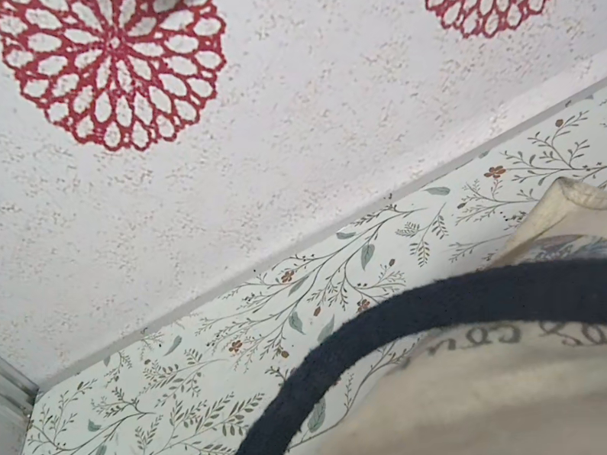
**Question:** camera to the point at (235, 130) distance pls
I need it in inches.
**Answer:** 21 in

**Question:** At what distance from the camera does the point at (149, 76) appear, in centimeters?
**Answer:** 50 cm

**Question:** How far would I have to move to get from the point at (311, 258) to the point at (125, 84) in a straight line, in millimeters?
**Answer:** 255 mm

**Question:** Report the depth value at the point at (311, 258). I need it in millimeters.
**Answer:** 577 mm

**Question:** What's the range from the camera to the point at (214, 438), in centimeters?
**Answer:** 47 cm

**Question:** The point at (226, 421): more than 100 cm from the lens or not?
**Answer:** Nope

